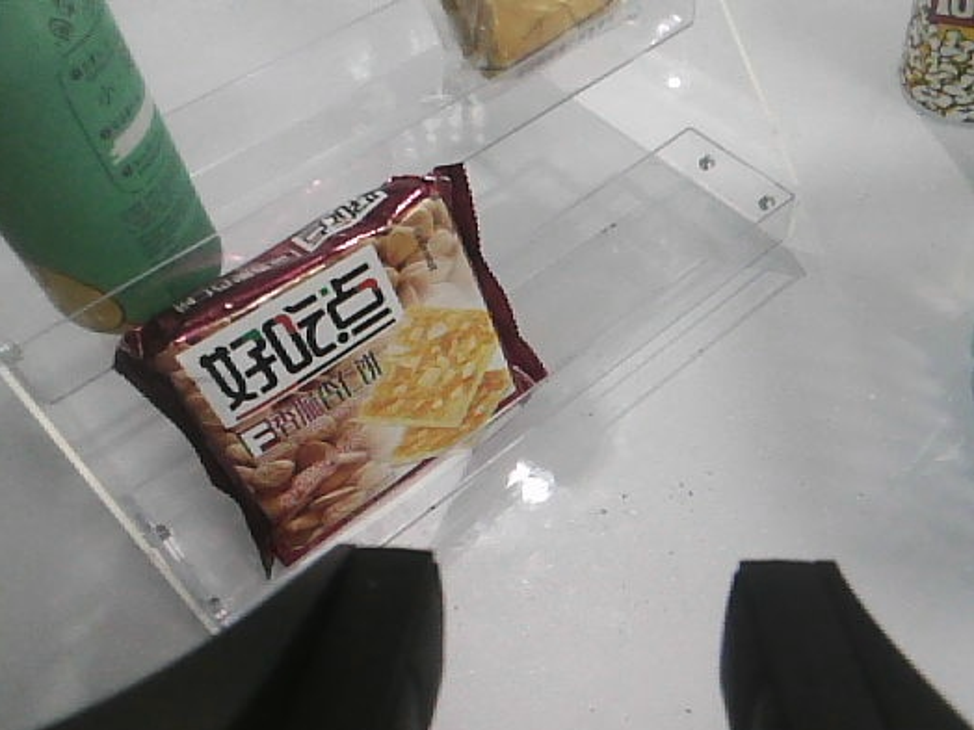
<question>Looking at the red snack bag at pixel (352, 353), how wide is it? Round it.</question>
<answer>14 centimeters</answer>
